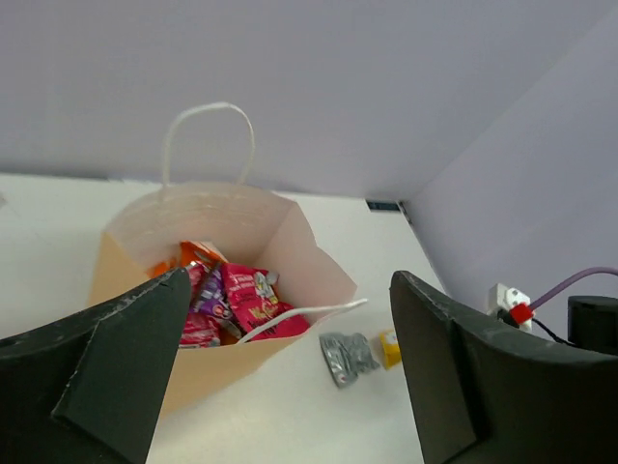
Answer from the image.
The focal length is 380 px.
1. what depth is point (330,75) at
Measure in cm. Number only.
59.4
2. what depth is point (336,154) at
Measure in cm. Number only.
76.1
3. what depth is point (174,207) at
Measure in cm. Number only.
35.8
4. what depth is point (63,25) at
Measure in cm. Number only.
42.7
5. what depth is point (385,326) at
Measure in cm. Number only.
72.5
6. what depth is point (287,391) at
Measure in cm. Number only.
56.0
